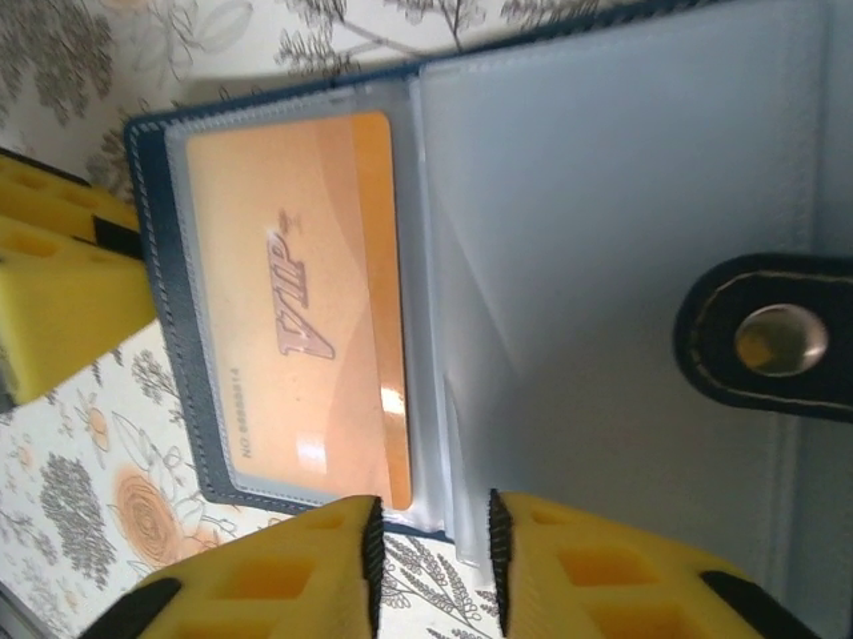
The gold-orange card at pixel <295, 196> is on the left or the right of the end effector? Left
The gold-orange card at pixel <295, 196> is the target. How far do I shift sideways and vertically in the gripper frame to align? Left by 3.0 centimeters, up by 4.9 centimeters
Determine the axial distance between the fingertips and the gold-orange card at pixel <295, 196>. 4.2 centimeters
